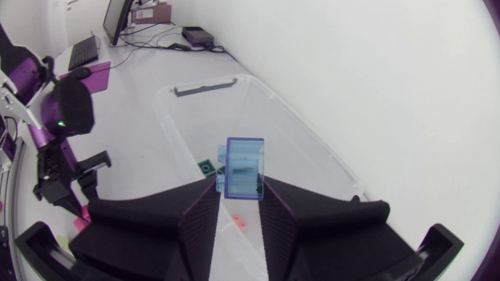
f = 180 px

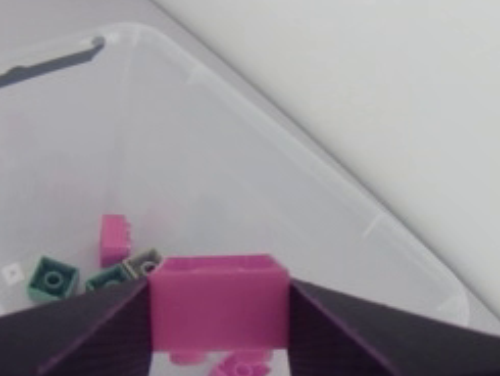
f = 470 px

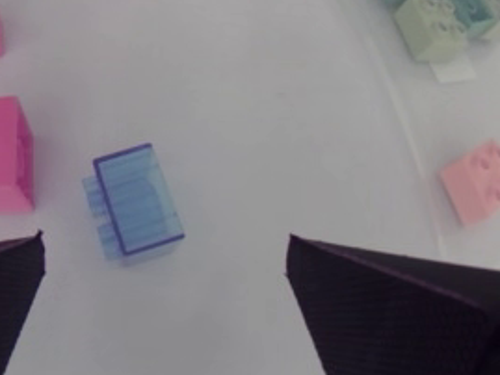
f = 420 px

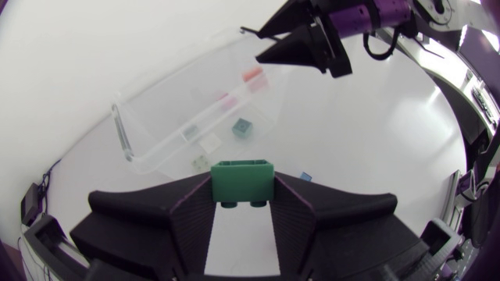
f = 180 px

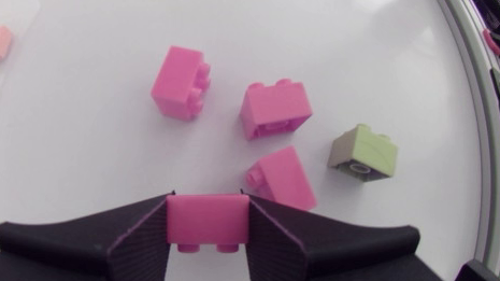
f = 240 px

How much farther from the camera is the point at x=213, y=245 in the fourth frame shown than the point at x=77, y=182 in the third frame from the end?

0.101 m

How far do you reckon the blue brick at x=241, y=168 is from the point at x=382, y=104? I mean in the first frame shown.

Approximately 0.440 m

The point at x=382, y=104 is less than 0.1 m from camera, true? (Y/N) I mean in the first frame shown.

N

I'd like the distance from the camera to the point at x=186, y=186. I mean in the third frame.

Approximately 0.159 m

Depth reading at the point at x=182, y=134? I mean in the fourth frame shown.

Approximately 0.175 m

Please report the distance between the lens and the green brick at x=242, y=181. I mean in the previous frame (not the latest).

Approximately 0.088 m

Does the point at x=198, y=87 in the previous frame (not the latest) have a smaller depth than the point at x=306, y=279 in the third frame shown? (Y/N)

N

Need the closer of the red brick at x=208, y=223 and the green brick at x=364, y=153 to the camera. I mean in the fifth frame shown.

The red brick

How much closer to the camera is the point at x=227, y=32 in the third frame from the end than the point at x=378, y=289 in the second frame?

0.058 m

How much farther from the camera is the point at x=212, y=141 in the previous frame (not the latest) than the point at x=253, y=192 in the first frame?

0.144 m

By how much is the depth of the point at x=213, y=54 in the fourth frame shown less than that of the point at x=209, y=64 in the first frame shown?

0.304 m

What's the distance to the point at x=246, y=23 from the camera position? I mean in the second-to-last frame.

Approximately 0.612 m

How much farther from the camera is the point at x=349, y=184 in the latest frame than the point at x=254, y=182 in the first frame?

0.047 m

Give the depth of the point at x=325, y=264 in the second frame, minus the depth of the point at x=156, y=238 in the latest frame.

0.195 m

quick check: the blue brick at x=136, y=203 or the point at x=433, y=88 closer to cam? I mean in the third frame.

The blue brick at x=136, y=203

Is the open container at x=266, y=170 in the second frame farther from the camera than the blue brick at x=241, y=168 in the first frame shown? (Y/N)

Y

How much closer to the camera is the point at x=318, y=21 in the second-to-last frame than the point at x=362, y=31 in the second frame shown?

0.313 m

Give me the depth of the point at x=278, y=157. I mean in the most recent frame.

Approximately 0.115 m

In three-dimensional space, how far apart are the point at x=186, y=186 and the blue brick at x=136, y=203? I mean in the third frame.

Approximately 0.040 m

